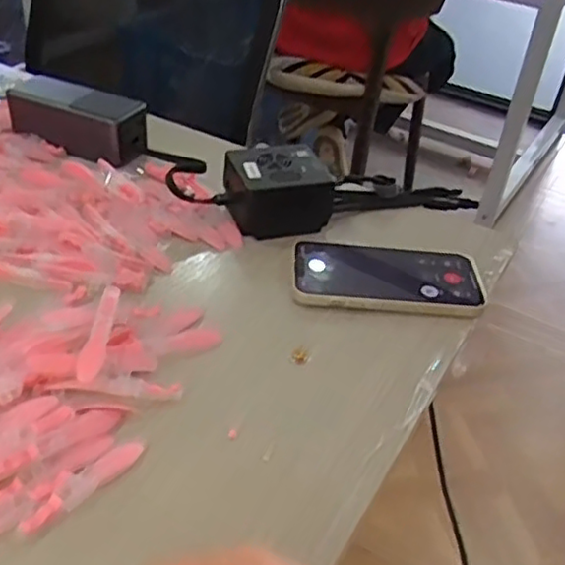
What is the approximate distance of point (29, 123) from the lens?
2.106 feet

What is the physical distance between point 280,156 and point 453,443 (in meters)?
0.91

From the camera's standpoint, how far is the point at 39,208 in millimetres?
554

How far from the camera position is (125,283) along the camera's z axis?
488mm

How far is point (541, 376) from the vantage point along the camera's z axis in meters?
1.49

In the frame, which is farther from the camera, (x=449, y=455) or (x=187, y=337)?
(x=449, y=455)

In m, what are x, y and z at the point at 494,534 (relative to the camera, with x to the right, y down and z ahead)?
(0.379, 0.451, 1.202)

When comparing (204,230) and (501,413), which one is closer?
(204,230)

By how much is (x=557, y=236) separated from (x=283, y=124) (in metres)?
0.87

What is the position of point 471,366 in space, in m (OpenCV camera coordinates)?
(0.412, 0.183, 1.471)

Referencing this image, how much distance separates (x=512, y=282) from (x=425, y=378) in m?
1.49

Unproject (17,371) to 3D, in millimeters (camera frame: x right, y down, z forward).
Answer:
(-155, 52, 396)

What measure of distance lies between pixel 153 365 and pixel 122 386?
2.8 cm

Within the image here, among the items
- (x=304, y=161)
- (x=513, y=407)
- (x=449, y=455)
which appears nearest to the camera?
(x=304, y=161)

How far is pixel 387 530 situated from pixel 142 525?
89.5 centimetres

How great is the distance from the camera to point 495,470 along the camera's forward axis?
4.289ft

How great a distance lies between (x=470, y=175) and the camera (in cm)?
226.3

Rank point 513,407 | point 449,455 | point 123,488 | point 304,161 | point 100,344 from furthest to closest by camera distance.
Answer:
point 513,407, point 449,455, point 304,161, point 100,344, point 123,488

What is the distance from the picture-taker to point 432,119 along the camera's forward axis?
241.9 cm

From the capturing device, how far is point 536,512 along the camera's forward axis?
1261mm

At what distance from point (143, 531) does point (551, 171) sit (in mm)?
2326

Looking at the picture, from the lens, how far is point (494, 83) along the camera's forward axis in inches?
104.05

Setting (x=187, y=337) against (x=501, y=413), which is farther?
(x=501, y=413)
